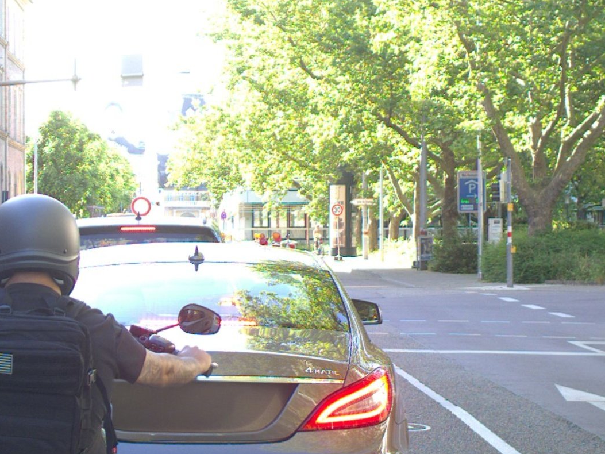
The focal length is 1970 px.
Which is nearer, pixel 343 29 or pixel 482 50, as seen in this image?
pixel 482 50

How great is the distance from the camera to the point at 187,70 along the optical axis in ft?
170

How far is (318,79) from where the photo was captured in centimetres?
7717

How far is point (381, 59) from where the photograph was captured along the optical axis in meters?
71.2

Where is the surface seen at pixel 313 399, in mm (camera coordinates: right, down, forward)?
(44, 695, 8003)

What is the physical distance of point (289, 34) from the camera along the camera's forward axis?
247 feet

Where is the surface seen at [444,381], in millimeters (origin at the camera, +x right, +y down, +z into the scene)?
(1435, 1547, 19956)

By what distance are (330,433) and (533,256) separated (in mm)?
48272

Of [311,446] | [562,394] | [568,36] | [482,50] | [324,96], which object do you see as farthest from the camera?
[324,96]

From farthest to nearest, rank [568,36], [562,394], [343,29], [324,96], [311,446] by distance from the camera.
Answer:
[324,96] > [343,29] > [568,36] > [562,394] > [311,446]

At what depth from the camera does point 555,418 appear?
16184 mm

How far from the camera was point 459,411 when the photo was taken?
1653 centimetres

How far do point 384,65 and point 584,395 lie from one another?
52947 millimetres

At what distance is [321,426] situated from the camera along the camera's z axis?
7.64 m

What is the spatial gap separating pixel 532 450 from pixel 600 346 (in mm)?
13242

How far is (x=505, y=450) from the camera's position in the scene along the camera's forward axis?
13.8 m

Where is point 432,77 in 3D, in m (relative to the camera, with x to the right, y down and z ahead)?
(3.91, -4.49, 59.79)

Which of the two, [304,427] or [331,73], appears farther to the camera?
[331,73]

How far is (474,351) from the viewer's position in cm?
2493

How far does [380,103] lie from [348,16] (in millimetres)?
3574

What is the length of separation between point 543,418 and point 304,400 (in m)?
8.43

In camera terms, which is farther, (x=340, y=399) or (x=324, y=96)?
(x=324, y=96)

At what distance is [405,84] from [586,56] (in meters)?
10.9
